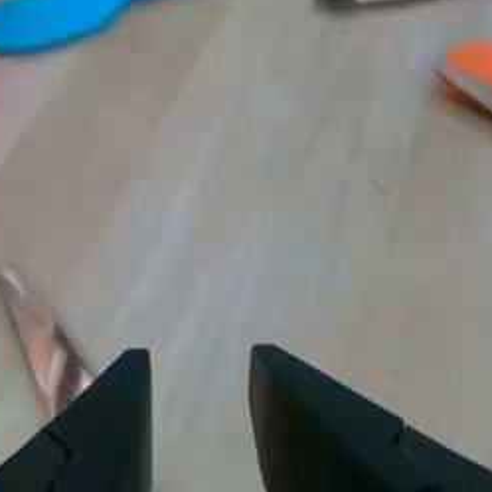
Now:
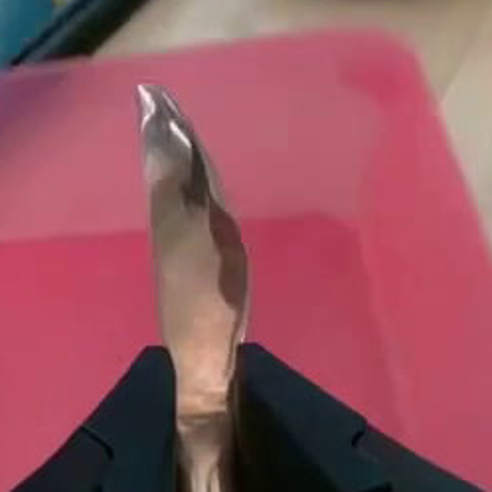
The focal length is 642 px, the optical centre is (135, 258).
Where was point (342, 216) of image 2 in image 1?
out of view
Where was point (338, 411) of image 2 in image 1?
on the gripper
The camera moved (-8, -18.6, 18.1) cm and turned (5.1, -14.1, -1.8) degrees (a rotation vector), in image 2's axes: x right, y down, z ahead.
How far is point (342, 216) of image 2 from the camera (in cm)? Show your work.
In image 1: out of view, so can't triangulate
Depth by eye ≈ 21.8 cm
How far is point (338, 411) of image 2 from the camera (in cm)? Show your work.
In image 1: it moves with the camera, so can't triangulate
Depth by eye ≈ 7.8 cm
